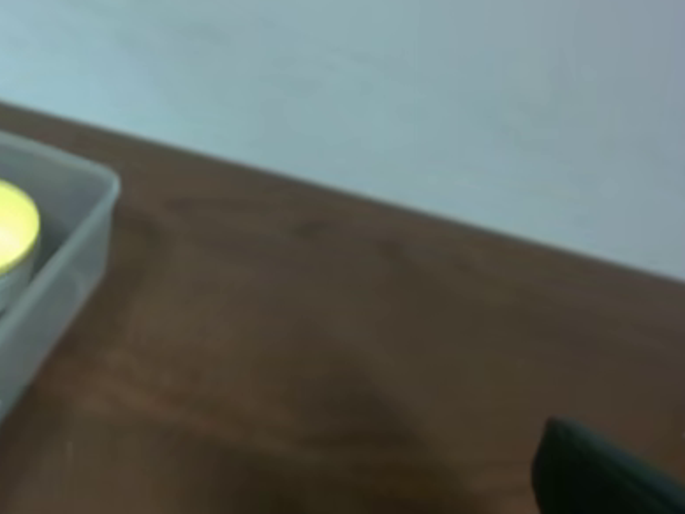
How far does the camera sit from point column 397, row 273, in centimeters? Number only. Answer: 57.7
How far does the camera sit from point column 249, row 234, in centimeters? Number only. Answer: 56.3
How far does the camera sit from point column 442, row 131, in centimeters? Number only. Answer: 60.3
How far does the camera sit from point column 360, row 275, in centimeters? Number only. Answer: 56.0
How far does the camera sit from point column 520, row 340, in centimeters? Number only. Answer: 55.0
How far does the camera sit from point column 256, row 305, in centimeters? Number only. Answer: 49.4
